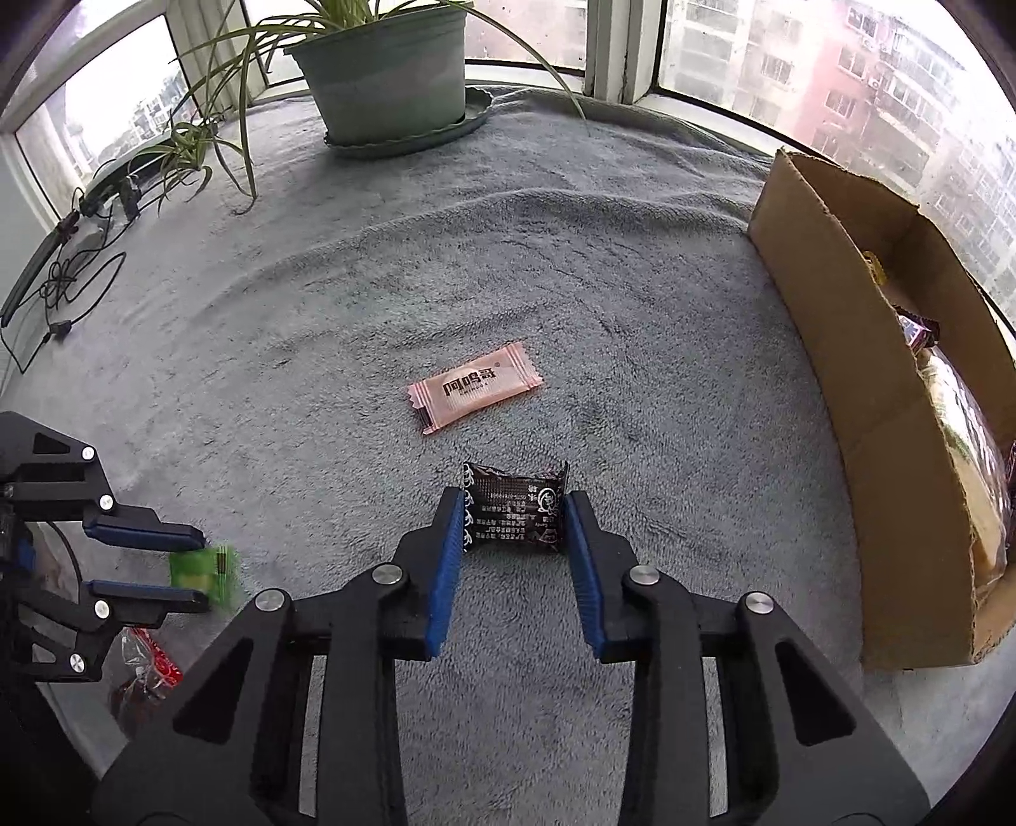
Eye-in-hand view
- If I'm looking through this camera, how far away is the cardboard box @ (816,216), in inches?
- ~4.7 in
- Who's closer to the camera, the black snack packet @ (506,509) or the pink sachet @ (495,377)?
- the black snack packet
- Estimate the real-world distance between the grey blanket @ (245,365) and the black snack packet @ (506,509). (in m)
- ~0.144 m
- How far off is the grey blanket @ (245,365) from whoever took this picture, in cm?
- ~15.9 cm
